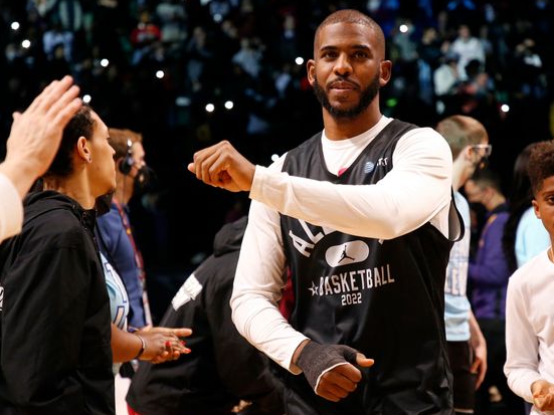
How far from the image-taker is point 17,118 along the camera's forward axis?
440 cm

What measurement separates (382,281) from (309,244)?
0.30 meters

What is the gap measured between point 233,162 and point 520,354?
86.9 inches

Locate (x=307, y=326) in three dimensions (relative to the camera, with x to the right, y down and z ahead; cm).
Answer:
(9, 36, 560)

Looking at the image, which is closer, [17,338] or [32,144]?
[32,144]

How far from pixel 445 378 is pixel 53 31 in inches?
643

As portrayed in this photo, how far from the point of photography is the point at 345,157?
572 cm

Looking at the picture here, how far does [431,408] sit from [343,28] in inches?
47.9

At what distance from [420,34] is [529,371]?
627 inches

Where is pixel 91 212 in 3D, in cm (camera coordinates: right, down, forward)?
(-59, 2, 593)

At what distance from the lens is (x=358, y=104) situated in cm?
572

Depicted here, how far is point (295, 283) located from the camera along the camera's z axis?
571 centimetres

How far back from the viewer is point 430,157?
532 centimetres

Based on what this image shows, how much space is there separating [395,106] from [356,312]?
1450 centimetres

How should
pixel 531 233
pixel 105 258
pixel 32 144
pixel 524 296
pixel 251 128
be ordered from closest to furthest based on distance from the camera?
pixel 32 144 < pixel 524 296 < pixel 105 258 < pixel 531 233 < pixel 251 128

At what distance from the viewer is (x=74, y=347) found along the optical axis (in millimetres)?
5072

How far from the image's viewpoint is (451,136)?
979cm

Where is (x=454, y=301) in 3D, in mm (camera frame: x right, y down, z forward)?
(875, 465, 9091)

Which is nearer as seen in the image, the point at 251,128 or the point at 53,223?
the point at 53,223

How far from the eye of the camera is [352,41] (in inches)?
224

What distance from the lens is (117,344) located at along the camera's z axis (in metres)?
6.06

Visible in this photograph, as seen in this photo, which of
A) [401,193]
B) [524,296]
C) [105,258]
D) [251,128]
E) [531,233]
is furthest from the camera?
[251,128]
